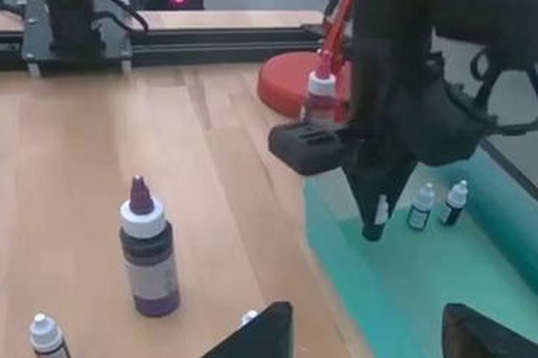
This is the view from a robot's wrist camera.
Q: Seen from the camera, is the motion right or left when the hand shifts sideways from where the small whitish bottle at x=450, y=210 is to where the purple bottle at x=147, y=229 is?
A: Left
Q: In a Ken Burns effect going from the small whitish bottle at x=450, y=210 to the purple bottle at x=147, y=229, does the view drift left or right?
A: Left
